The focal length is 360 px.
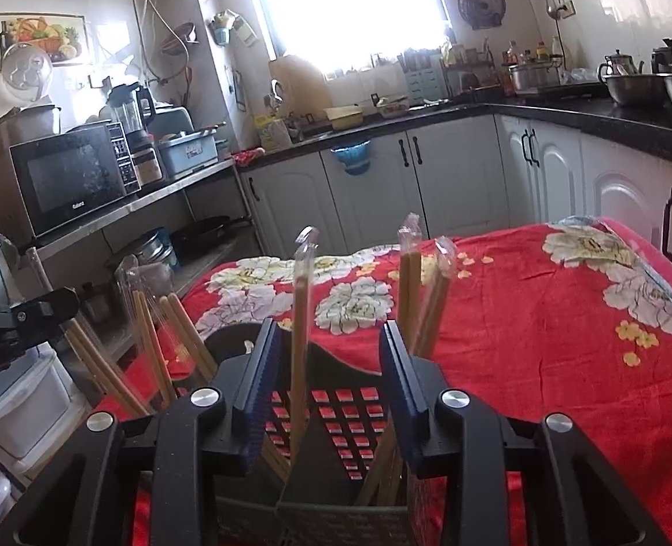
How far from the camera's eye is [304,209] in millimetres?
1715

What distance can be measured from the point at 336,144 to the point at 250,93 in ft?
2.931

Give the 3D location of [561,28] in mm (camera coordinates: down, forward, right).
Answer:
(-1203, 1202, 1164)

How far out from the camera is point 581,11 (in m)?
0.972

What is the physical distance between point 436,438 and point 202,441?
51 mm

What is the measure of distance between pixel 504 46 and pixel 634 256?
1.820 metres

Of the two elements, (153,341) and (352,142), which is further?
(352,142)

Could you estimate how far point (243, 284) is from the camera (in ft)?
1.984

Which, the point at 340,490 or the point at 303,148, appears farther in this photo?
the point at 303,148

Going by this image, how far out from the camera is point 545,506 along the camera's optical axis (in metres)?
0.052

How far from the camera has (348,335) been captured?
0.416m

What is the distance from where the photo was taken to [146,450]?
65mm

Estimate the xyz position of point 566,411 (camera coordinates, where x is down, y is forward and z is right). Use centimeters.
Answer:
(11.2, 21.9, 17.8)

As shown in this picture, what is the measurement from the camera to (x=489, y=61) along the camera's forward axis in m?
1.581

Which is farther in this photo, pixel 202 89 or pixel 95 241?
pixel 202 89

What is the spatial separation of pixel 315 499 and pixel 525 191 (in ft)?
4.421

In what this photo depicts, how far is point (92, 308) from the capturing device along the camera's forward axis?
102.3cm

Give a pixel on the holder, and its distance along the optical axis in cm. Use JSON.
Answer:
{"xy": [321, 517], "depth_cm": 13.6}
